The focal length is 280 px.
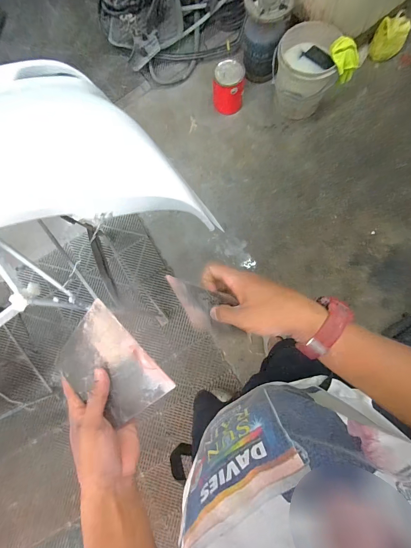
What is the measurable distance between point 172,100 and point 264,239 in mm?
952

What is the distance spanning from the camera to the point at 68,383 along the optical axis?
1.164 ft

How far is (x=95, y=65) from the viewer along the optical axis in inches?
60.44

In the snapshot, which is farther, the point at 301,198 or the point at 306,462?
the point at 301,198

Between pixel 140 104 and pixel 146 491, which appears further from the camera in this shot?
pixel 140 104

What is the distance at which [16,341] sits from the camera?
56.35 inches

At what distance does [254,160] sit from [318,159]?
1.092ft

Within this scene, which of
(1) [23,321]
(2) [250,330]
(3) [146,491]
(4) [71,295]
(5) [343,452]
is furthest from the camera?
(1) [23,321]

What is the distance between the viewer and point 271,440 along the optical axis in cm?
32.0

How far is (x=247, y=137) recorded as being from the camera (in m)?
1.548

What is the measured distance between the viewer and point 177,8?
1.476 m

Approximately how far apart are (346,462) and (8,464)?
1.751 m

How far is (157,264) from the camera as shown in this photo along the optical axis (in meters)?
1.447

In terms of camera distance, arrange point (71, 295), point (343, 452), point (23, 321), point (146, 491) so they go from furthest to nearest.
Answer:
point (23, 321) → point (146, 491) → point (71, 295) → point (343, 452)

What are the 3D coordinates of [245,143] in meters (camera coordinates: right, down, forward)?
(0.219, -0.719, 1.555)

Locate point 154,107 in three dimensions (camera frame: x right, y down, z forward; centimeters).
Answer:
(-28.8, -94.0, 159.6)

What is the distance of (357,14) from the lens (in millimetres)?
1223

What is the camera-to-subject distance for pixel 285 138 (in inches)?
60.58

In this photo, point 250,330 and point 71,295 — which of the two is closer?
point 250,330

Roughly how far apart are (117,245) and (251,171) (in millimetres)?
815

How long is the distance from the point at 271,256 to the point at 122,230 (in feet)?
2.507

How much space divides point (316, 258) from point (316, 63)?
36.08 inches

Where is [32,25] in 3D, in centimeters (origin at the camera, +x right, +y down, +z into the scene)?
(-96.1, -137.4, 156.9)
